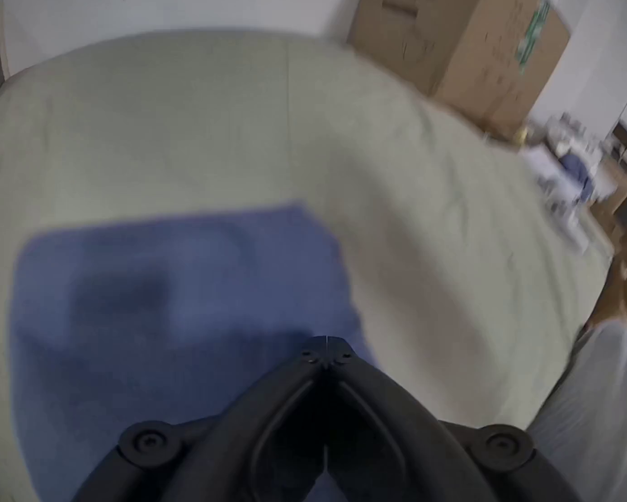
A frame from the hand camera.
Which one is closer up, the surface at (499, 189) or the surface at (554, 174)?
(1) the surface at (499, 189)
(2) the surface at (554, 174)
Answer: 1
If you measured straight from the surface at (333, 120) to the surface at (554, 174) with a ruler, what would you get?
(1) 27 inches
(2) 16 inches
Answer: 1
What depth would a depth sensor at the camera report for the surface at (382, 41)?
(1) 12 inches
(2) 26 inches
Answer: 2
Calculate the distance from the surface at (499, 189) to the surface at (382, 41).
(1) 27 inches
(2) 58 inches
Answer: 1
What depth would a depth sensor at the camera report for the surface at (333, 120)?
(1) 13 inches
(2) 21 inches
(3) 32 inches
Answer: 1
